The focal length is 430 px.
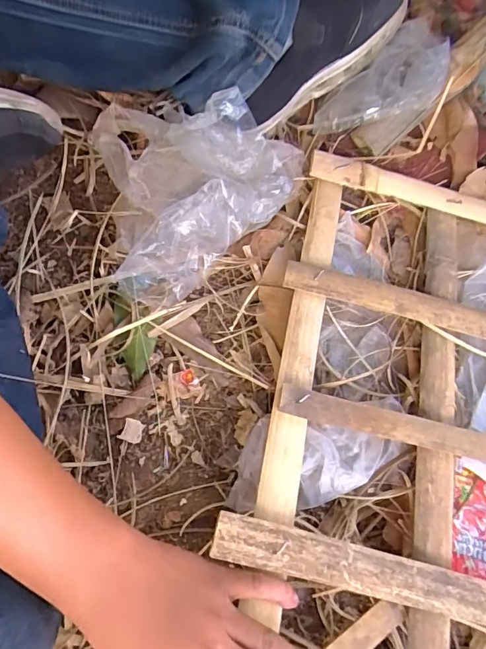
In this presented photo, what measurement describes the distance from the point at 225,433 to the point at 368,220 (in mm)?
283

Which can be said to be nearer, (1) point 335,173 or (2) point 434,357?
(2) point 434,357

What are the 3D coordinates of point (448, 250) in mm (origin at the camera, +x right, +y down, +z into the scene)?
(219, -78, 462)

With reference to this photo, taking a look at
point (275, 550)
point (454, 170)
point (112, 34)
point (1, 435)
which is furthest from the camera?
point (454, 170)

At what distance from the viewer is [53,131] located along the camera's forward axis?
41.5 centimetres

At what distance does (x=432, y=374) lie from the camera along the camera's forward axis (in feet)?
1.334

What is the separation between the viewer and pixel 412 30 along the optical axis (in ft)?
1.663

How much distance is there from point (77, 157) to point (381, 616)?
519 millimetres

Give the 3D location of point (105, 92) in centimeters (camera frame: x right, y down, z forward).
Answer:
(-14.4, -24.3, 45.6)

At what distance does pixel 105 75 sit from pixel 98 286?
0.700ft

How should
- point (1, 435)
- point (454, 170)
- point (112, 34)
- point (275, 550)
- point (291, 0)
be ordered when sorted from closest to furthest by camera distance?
point (1, 435) < point (275, 550) < point (112, 34) < point (291, 0) < point (454, 170)

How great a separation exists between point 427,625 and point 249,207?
37.2 cm

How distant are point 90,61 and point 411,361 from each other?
0.432 metres

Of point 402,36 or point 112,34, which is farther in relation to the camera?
point 402,36

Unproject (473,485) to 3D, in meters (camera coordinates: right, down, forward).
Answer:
(0.208, 0.145, 0.391)

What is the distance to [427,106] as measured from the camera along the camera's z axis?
471 millimetres

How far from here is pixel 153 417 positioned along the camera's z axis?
0.400 m

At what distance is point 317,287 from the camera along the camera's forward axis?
0.408 m

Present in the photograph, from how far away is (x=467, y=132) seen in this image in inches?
19.97

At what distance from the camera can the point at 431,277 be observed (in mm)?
450

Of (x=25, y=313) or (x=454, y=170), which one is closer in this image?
(x=25, y=313)

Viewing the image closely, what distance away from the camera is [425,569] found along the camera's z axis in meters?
0.328

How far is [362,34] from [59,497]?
55.7 centimetres
